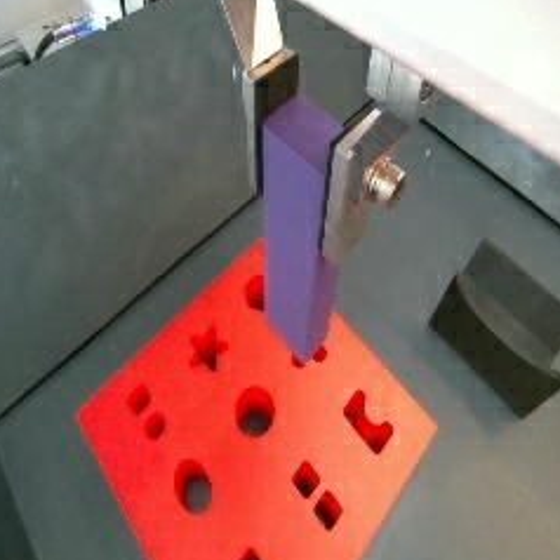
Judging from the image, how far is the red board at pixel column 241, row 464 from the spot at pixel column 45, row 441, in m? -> 0.206
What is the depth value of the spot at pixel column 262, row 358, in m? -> 0.354
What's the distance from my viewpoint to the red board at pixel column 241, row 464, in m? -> 0.312
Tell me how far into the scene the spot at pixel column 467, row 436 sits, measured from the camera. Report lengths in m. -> 0.378
